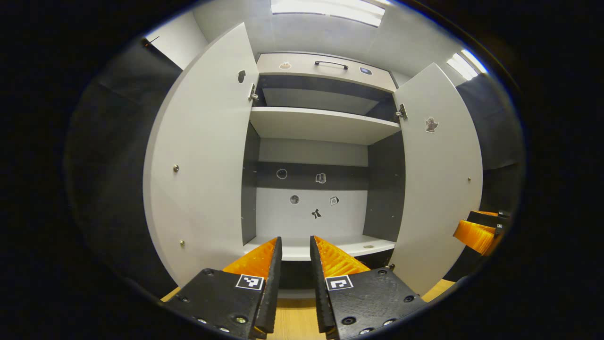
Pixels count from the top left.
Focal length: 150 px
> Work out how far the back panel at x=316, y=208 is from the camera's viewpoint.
Approx. 21.6 inches.
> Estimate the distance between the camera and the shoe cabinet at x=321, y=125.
Approx. 15.2 inches.
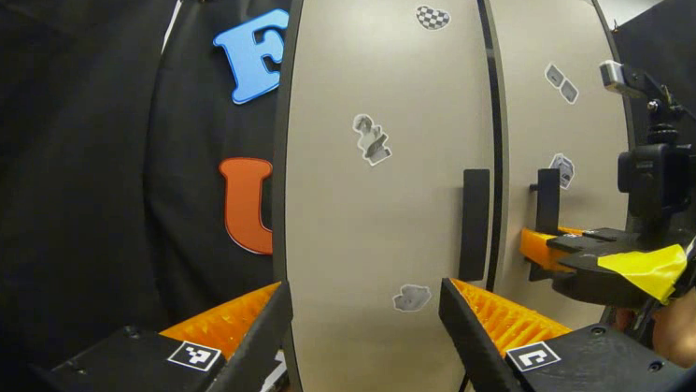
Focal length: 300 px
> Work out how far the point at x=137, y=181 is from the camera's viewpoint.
Approx. 26.0 inches.
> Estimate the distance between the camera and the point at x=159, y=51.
Approx. 26.2 inches.
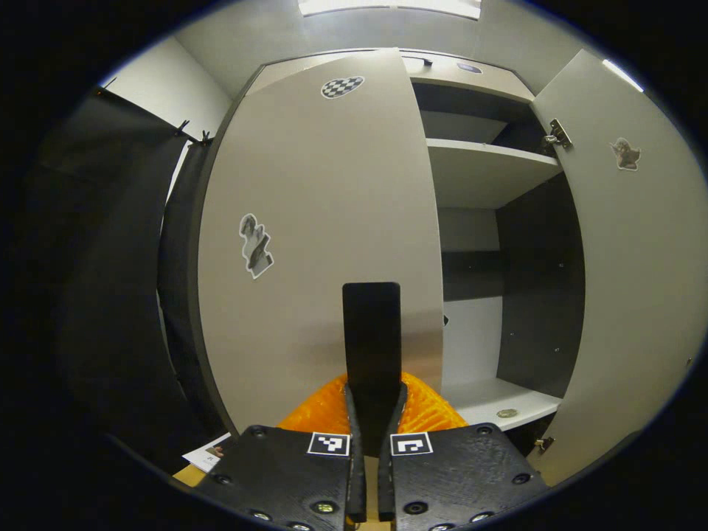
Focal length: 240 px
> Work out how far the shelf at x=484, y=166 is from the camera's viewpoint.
Approx. 9.9 inches.
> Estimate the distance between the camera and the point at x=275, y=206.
Approx. 7.8 inches.
